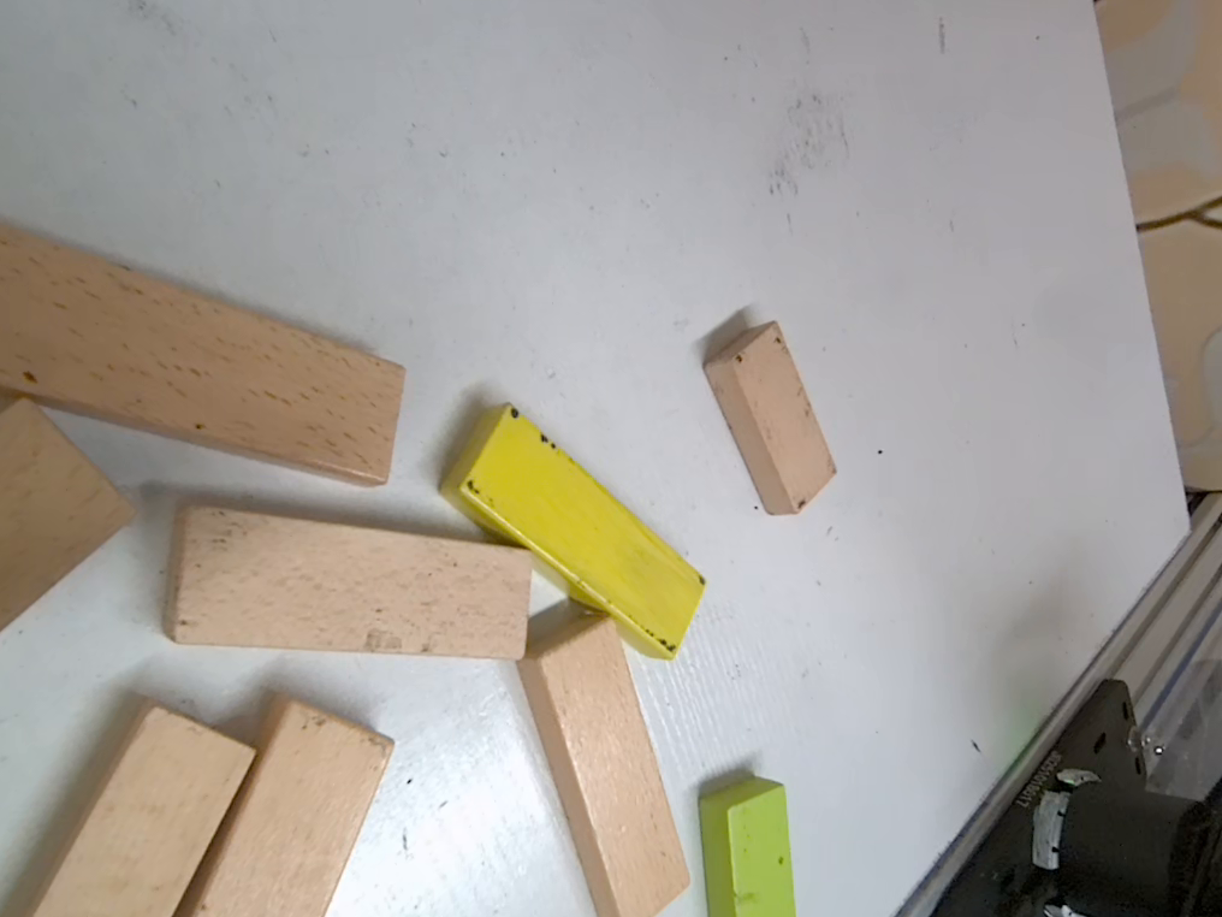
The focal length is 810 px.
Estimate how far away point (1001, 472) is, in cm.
39.3
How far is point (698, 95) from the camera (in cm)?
27.8
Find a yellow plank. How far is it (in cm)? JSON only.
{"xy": [522, 486], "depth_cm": 22.3}
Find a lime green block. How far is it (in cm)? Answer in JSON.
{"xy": [746, 812], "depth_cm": 27.2}
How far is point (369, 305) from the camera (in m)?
0.212
